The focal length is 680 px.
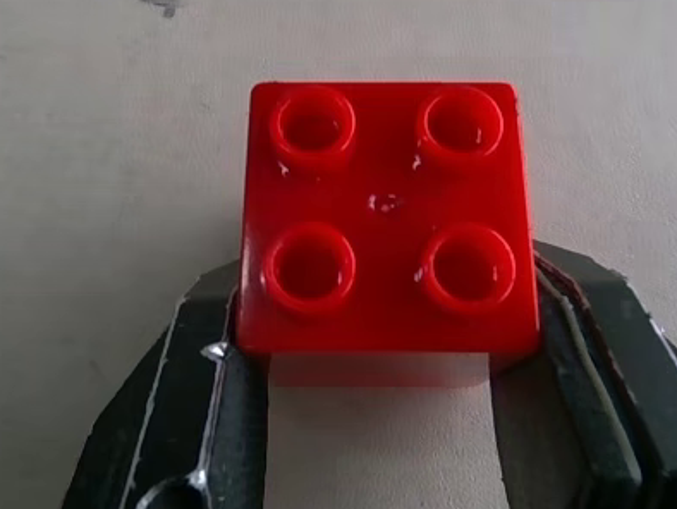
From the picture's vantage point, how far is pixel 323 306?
0.232ft

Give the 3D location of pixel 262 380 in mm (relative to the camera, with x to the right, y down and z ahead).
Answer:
(-9, 15, 85)

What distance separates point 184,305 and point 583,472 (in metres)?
0.04

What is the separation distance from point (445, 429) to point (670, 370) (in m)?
0.04

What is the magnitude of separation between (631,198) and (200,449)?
0.289 ft

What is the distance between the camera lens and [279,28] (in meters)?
0.13

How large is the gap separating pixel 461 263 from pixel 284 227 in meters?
0.02

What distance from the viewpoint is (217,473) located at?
0.212ft

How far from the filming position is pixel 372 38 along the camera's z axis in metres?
0.13

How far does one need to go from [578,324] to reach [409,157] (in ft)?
0.09

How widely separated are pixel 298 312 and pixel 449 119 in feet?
0.10

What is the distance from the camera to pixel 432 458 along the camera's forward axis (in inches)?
3.83

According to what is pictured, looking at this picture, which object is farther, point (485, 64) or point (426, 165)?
point (485, 64)

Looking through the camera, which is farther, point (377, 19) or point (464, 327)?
point (377, 19)

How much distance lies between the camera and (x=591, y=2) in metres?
0.13

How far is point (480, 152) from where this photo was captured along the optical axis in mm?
77

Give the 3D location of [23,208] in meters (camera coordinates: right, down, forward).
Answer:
(-0.055, -0.008, 0.116)

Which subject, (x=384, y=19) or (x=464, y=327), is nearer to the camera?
(x=464, y=327)

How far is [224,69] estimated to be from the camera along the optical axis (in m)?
0.13

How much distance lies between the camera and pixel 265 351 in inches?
2.91

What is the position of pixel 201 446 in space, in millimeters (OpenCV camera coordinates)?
(-12, 17, 63)
